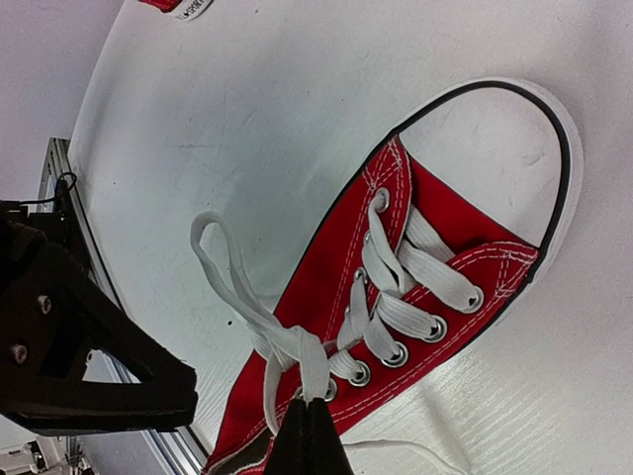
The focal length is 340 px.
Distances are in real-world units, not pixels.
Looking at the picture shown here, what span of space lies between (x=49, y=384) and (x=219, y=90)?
0.738ft

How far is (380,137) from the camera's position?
0.166 m

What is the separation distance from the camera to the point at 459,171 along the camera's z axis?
0.342 ft

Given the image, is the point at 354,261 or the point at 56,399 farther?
the point at 354,261

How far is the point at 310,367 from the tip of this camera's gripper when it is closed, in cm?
2.4

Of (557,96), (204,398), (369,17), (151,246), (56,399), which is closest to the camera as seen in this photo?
(56,399)

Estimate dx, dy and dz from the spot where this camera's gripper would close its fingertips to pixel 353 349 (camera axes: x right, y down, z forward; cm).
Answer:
(1.4, -1.0, 2.6)

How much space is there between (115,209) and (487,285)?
0.381 m

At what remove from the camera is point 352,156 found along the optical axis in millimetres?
176

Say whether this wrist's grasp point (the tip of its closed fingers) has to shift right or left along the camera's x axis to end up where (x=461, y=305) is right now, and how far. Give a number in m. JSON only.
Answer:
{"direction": "right", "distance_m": 0.046}

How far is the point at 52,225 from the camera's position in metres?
0.391

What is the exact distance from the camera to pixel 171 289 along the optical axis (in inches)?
11.06

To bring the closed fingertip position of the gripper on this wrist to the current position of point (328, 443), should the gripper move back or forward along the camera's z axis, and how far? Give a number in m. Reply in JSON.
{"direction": "back", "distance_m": 0.025}

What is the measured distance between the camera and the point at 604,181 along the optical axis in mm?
105

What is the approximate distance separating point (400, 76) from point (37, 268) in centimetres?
18.5

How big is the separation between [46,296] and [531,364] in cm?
20.2

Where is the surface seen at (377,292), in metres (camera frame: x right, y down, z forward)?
(0.026, 0.020, 0.126)

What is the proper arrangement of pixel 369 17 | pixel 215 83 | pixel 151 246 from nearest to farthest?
pixel 369 17 < pixel 215 83 < pixel 151 246

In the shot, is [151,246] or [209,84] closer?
[209,84]

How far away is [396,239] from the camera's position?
12.0cm

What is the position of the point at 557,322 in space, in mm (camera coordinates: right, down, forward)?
(109, 37, 119)

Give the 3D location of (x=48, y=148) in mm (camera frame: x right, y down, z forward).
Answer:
(-463, -159, 471)

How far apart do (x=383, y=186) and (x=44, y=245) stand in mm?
134

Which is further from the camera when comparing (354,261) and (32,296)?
(354,261)

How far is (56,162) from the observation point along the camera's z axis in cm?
47.9

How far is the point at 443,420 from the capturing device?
0.149 meters

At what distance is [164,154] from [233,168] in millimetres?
99
